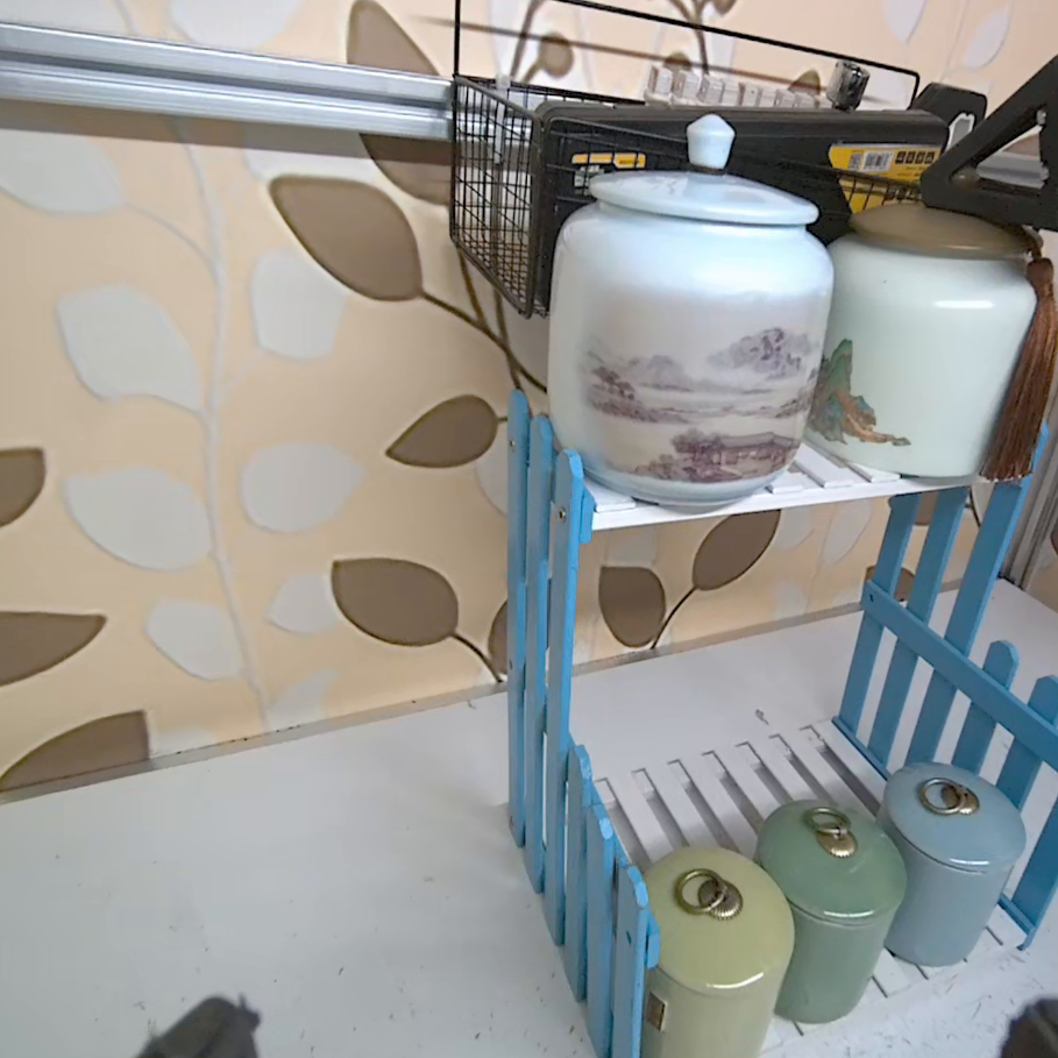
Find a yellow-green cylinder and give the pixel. (715, 991)
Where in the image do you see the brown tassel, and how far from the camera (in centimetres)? (1023, 385), 39 cm
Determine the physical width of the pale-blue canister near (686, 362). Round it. 11 cm.
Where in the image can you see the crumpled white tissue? This image doesn't seem to have a crumpled white tissue in it.
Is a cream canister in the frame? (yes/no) Yes.
